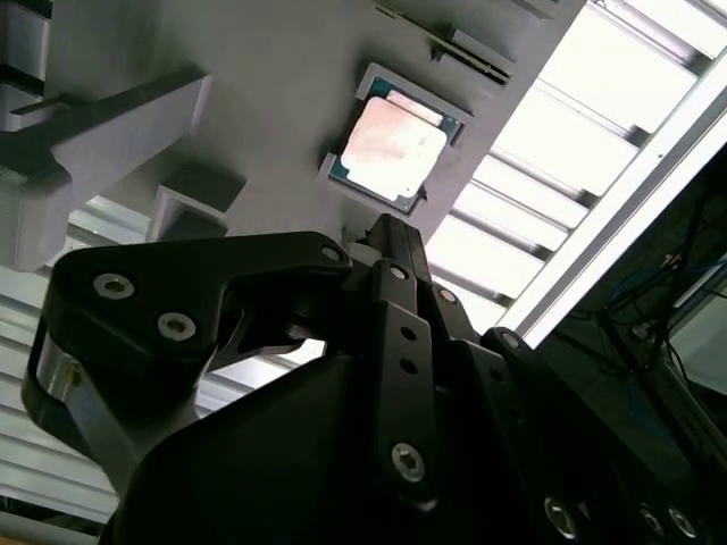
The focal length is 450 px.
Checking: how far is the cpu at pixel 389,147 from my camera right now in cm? 22.1 centimeters.
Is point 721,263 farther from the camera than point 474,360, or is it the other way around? Point 721,263.
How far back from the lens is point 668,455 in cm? 162.3 centimeters.
